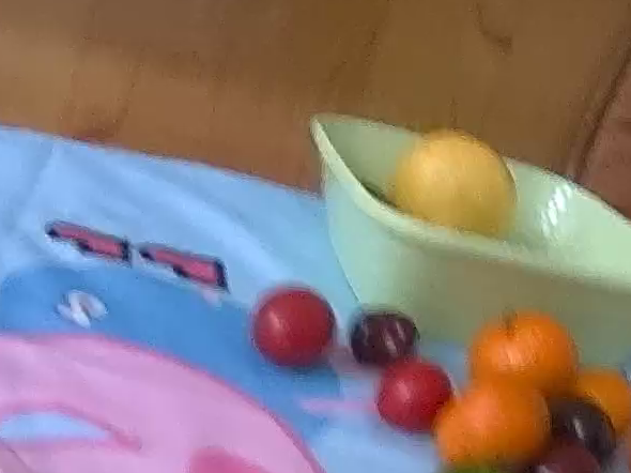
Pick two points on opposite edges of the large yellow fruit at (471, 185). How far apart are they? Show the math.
Actual size ≈ 6.3 cm
Opposite edges: (396, 166), (515, 197)
Size in pixels = √((515 − 396)² + (197 − 166)²) = 123 px
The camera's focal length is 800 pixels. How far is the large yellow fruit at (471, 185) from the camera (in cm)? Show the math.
Depth = focal length × actual size ÷ size in pixels = 800 × 6.3 ÷ 123 = 41.0 cm
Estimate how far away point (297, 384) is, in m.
0.279
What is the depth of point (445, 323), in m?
0.328
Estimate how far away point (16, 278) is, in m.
0.282
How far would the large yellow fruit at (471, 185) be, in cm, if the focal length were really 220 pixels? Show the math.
Depth = focal length × actual size ÷ size in pixels = 220 × 6.3 ÷ 123 = 11.3 cm
